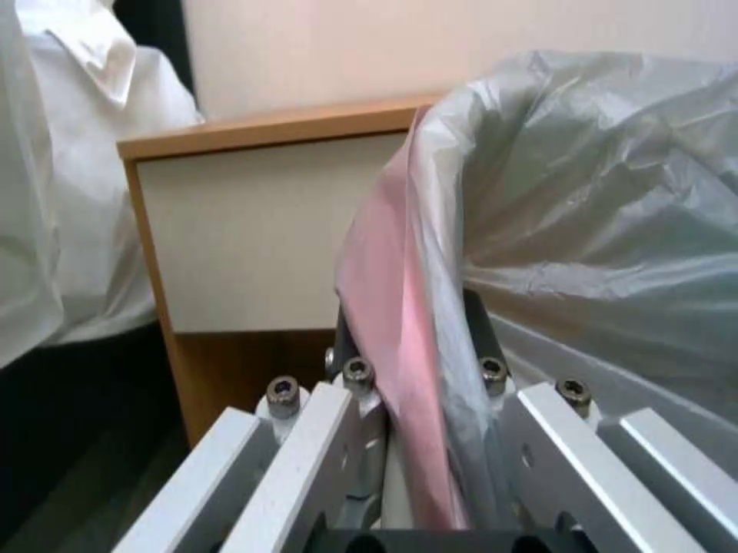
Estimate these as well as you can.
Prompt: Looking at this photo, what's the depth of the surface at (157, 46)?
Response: 23.9 inches

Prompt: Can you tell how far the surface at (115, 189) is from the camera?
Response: 17.0 inches

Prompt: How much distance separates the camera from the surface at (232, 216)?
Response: 14.6 inches

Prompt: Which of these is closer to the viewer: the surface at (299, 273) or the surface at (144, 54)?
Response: The surface at (299, 273)

